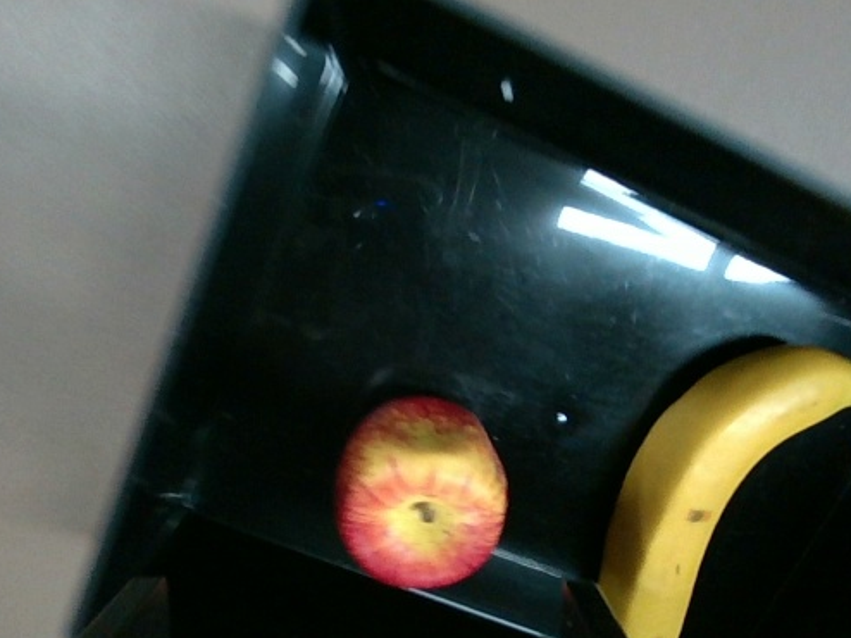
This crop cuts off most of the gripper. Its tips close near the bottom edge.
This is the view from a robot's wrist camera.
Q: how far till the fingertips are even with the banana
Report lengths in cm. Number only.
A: 12.1
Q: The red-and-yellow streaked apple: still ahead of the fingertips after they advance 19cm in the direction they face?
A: nope
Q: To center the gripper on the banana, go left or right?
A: right
